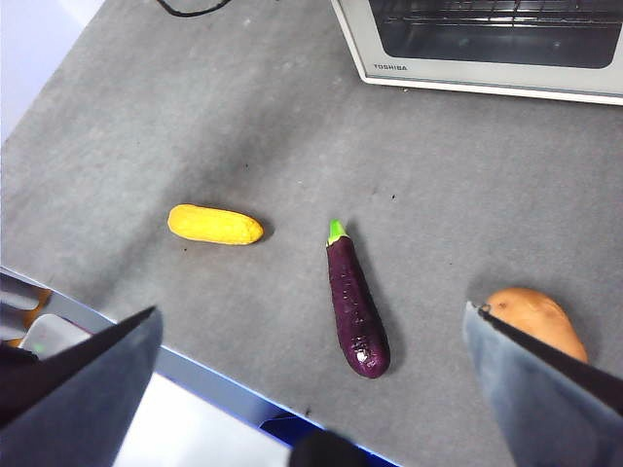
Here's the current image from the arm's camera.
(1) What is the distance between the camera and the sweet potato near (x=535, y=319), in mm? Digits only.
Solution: 349
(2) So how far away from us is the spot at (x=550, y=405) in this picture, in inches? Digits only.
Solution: 3.7
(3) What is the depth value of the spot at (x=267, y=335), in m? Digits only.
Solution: 0.485
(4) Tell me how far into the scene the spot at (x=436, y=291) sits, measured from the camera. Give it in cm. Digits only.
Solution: 44.0
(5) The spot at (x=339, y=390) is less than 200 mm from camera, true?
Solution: No
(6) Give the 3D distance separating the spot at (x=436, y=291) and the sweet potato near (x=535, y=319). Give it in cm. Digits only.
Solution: 10.6
